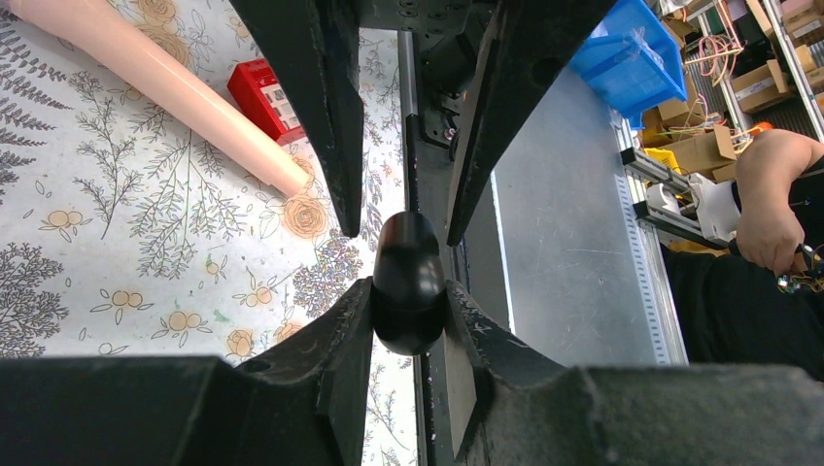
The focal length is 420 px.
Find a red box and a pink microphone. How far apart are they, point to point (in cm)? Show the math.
Red box: pixel (253, 80), depth ≈ 33.1 cm
Pink microphone: pixel (84, 21), depth ≈ 26.6 cm
Gap in the image plane ≈ 8.5 cm
Depth gap = 33.1 - 26.6 = 6.5 cm
Total distance = sqrt(gap in the image plane^2 + depth gap^2) = sqrt(8.5^2 + 6.5^2) = 10.7 cm
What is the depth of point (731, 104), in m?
3.17
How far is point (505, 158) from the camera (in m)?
0.56
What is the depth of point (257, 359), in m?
0.08
